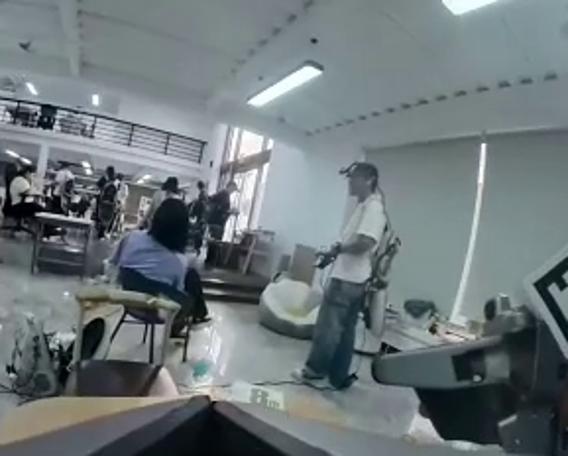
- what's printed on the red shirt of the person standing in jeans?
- The shirt on the standing person in jeans is white, not red.
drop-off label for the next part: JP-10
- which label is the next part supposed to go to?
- JP-10
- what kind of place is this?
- It's a large, bright indoor hall with a shiny floor and an upper level behind a railing.
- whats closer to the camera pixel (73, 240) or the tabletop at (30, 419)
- the tabletop at (30, 419)
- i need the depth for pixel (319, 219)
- approximately 4.84 m
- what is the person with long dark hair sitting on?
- a chair
